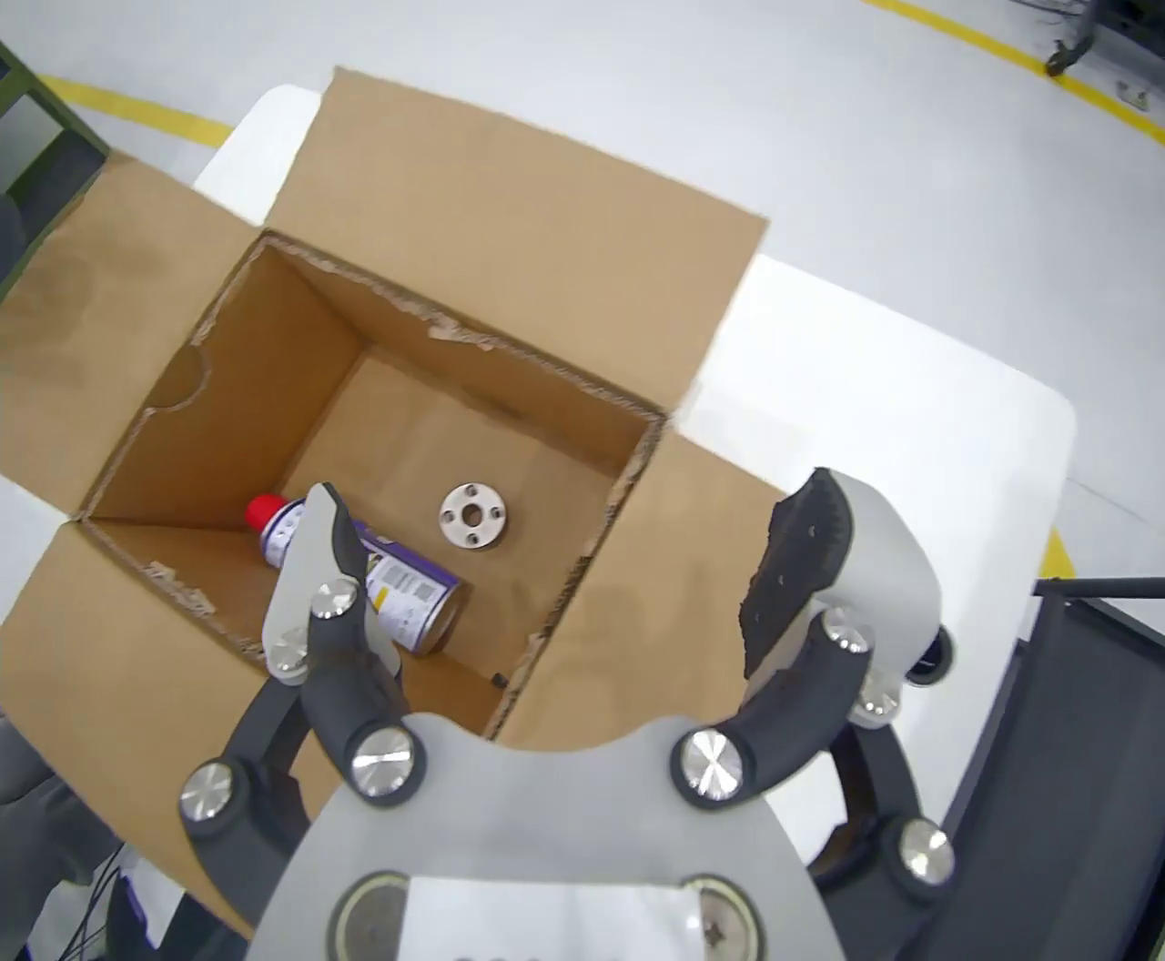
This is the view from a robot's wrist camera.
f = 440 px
For a two-finger grasp, how wide is the round metal flange at pixel (471, 519)?
(A) 0.06m
(B) 0.03m
(C) 0.01m
(D) 0.13m
A
How far do you reckon the box at pixel (459, 295) is from the can at pixel (414, 595)?
(A) 0.13m
(B) 0.22m
(C) 0.07m
(D) 0.37m
B
